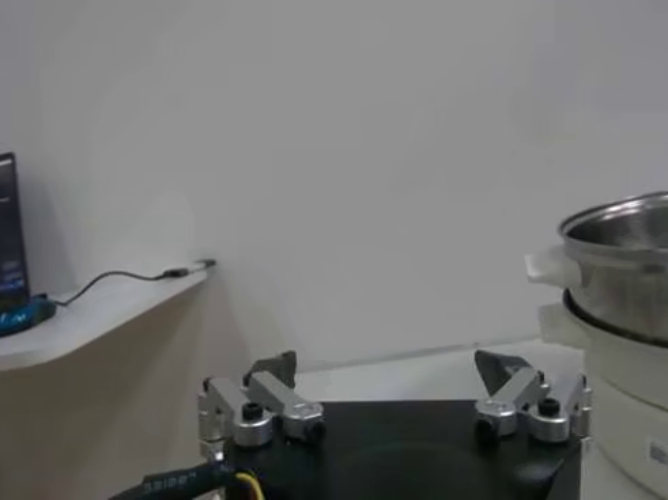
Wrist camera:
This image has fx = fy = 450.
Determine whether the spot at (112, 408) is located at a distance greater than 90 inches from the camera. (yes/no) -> no
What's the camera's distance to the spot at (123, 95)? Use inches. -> 30.3 inches
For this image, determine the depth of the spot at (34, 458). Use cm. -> 94.4 centimetres
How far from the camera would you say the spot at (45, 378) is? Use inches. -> 35.5 inches
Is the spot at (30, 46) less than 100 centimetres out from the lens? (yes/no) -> yes
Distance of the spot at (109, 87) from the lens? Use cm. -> 77.0 centimetres
